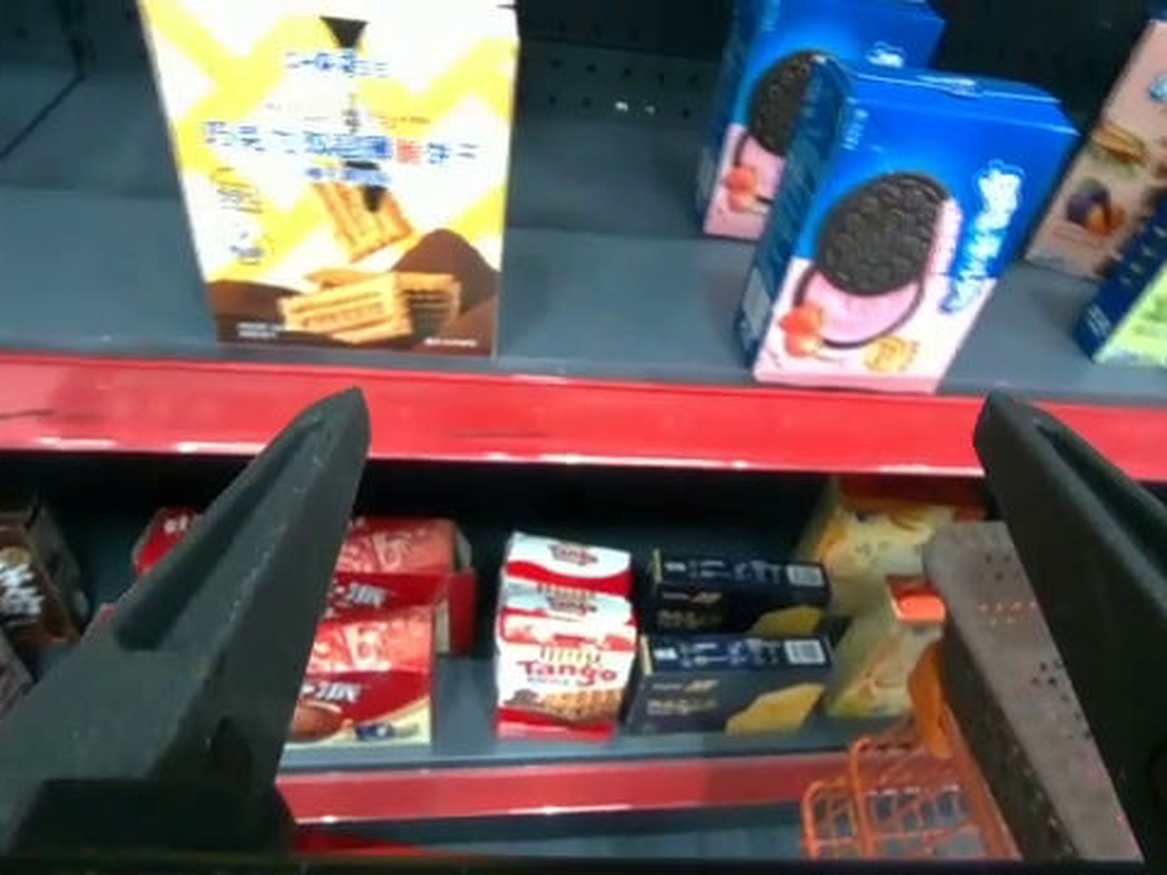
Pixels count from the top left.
Q: depth from camera for the blue box at (929,149)
Use inches. A rough figure will do. Just the number.
A: 12
Q: Check whether the width of the blue box at (929,149) is under 3 in. True or false?
A: False
